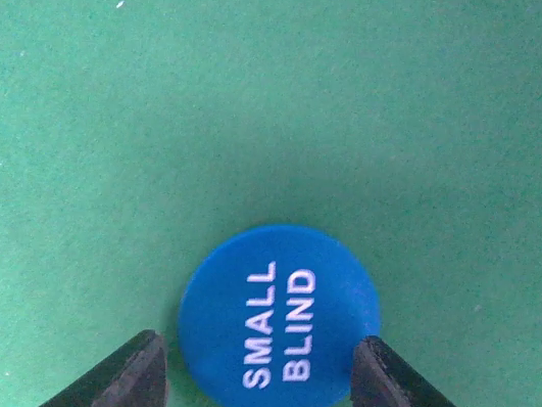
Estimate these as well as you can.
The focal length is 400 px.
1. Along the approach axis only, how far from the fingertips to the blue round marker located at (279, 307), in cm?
0.7 cm.
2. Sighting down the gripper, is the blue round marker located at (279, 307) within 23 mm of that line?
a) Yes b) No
a
